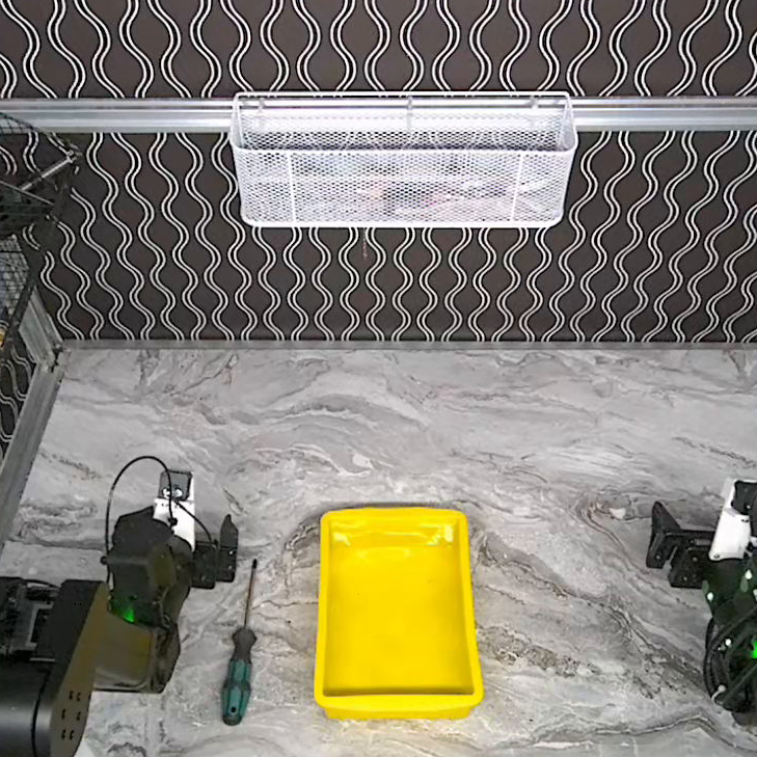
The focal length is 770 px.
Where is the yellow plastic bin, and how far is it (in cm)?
(399, 625), 92.7 cm
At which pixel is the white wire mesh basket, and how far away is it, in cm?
(408, 166), 62.0 cm
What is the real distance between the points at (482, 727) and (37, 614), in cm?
51.4
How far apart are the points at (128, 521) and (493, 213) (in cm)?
54.4
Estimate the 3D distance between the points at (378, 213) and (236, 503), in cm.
42.5
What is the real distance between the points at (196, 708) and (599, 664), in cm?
46.7
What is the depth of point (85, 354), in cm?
123.1
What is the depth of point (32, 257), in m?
1.130
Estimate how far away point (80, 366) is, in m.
1.214
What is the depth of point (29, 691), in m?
0.481
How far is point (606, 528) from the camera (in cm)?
102.2
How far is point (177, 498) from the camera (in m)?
0.831
